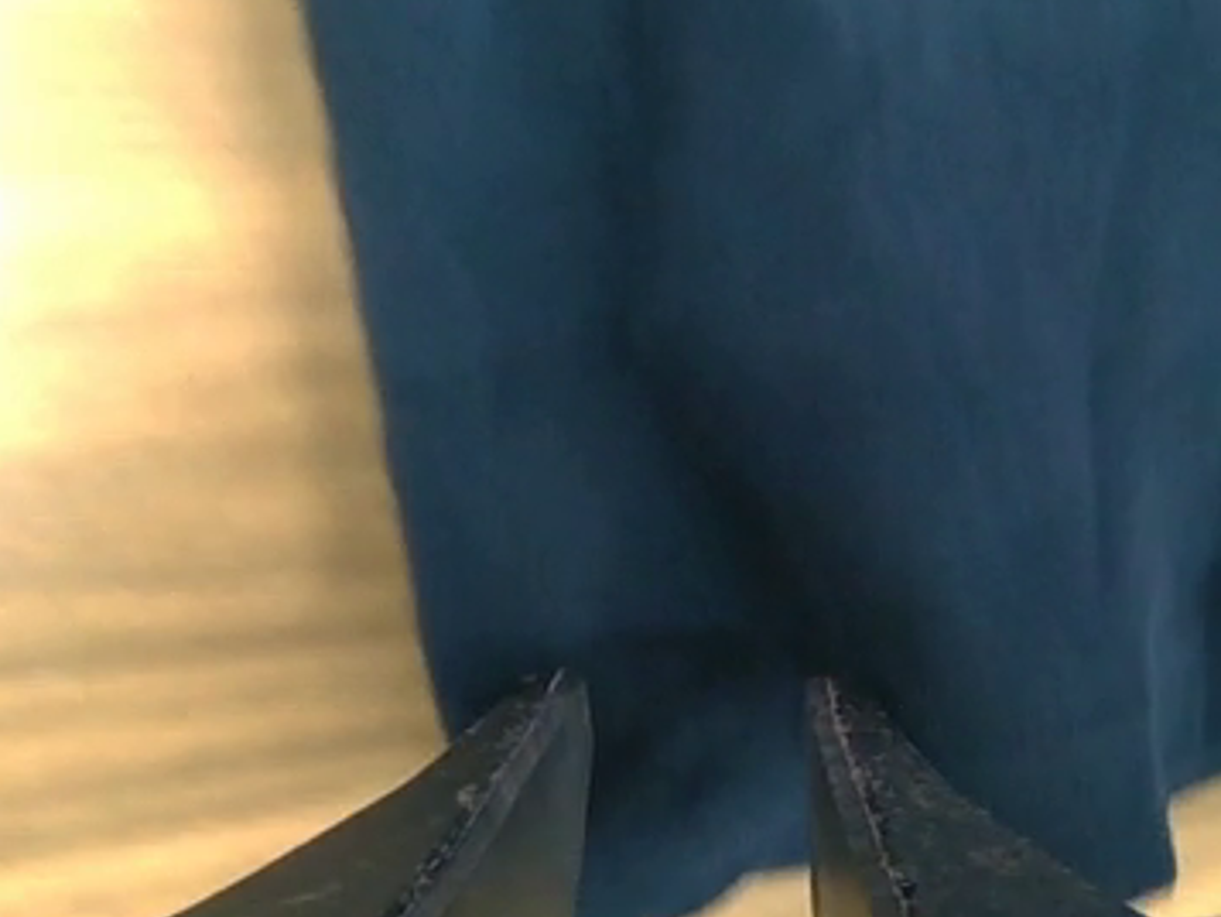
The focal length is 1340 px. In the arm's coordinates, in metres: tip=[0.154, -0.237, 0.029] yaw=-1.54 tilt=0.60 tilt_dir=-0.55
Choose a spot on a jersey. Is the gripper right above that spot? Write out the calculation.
Jersey: at (942, 237)
Spot straight below the gripper: (645, 641)
Offset right in the picture ≈ 0.036 m
Offset up in the picture ≈ 0.047 m
Picture right, in the arm's axes = (cos(yaw), sin(yaw)) = (cos(-1.54), sin(-1.54)) = (0.031, -1.000)
Picture up, in the arm's axes = (-sin(yaw), cos(yaw)) = (1.000, 0.031)
Move = offset right × picture right + offset up × picture up = 0.036 × (0.031, -1.000) + 0.047 × (1.000, 0.031) = (0.048, -0.035) m
Target = tip + move = (0.154, -0.237) + (0.048, -0.035) = (0.202, -0.272) m
Distance to move = √(0.048² + (-0.035)²) = 0.059 m
Lined up (within 0.02 m)? 0.059 ≥ 0.02, so no
